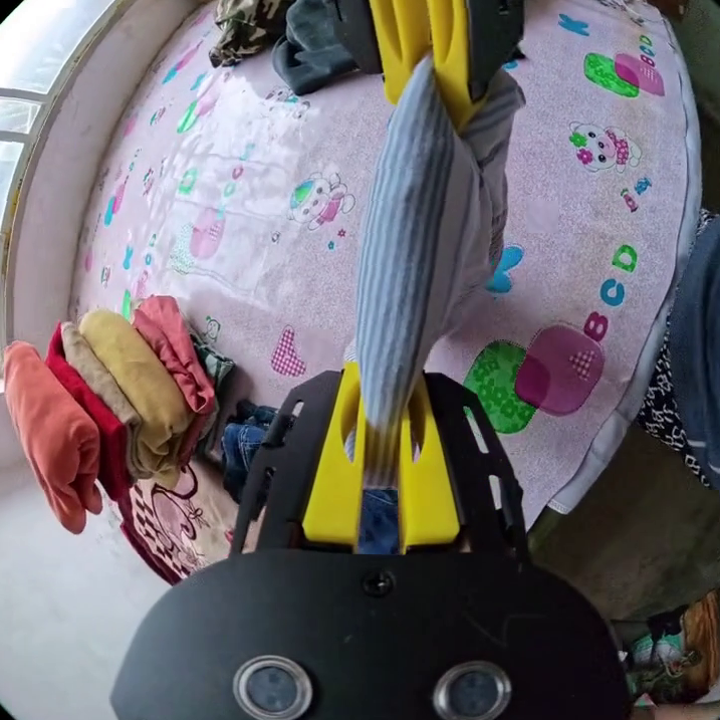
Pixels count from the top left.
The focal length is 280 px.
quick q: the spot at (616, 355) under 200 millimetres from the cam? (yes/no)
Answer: No
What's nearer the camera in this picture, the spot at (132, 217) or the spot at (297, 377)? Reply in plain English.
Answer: Should be the spot at (297, 377).
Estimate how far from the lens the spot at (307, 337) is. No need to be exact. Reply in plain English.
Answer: Close to 558 millimetres.
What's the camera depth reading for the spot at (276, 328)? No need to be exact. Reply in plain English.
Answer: Roughly 587 millimetres.
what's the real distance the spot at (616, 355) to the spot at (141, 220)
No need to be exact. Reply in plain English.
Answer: About 1393 millimetres.
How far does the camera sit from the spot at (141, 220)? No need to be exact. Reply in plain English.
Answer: The spot at (141, 220) sits about 789 millimetres away.
